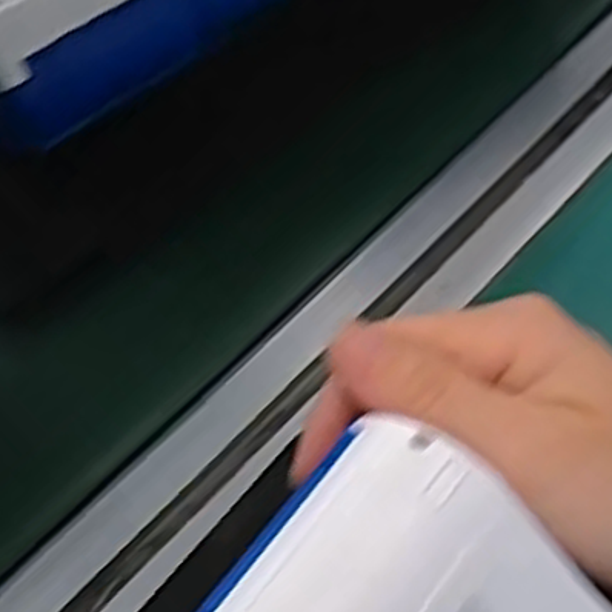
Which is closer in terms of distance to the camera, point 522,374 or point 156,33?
point 522,374

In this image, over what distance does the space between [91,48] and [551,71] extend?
0.915ft

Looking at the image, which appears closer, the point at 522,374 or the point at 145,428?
the point at 522,374

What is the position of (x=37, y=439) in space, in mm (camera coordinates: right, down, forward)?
(-136, 68, 519)

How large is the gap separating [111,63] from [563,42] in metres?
0.268

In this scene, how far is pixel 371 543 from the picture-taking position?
20.2 cm

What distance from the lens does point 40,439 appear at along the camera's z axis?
0.519 meters

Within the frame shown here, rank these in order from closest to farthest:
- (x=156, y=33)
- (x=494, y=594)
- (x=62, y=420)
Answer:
1. (x=494, y=594)
2. (x=156, y=33)
3. (x=62, y=420)

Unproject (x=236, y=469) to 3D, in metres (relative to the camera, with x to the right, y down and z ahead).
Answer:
(-0.021, 0.049, 0.306)

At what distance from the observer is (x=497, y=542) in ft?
0.694

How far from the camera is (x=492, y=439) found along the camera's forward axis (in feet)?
0.734

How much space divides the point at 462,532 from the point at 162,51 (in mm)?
213

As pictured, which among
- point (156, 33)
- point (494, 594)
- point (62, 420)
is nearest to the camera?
point (494, 594)

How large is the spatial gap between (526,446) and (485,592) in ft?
0.107

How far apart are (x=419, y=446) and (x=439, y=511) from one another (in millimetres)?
14

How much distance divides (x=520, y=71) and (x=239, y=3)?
0.693ft

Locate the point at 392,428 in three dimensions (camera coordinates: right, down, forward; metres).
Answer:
(0.018, 0.026, 0.221)

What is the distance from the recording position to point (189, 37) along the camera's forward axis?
0.360 metres

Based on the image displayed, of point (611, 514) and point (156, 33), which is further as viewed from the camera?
point (156, 33)

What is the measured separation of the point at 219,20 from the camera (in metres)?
0.366

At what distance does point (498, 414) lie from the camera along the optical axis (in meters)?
0.227

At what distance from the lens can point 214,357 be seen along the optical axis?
563mm

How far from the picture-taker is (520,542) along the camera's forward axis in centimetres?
21.5
